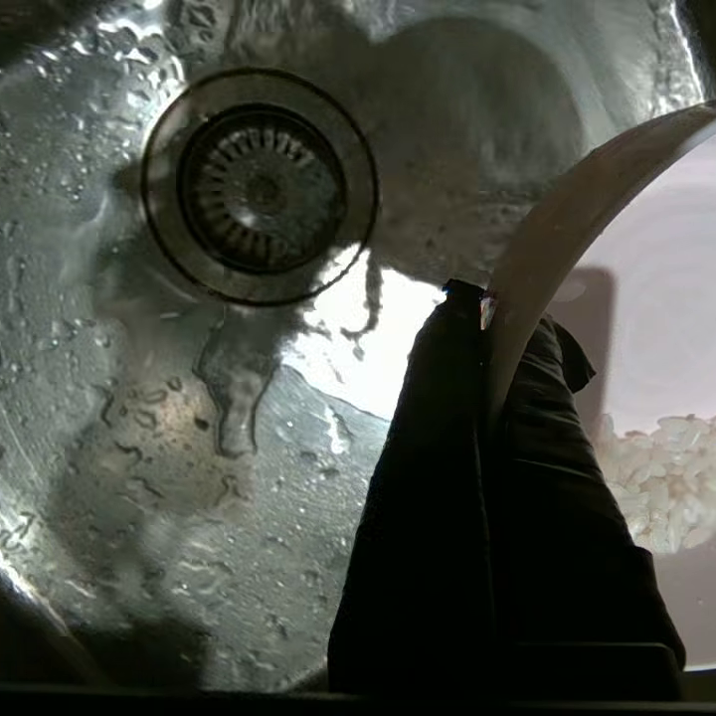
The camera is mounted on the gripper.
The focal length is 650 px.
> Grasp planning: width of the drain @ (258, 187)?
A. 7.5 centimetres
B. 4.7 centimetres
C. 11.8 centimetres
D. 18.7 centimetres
C
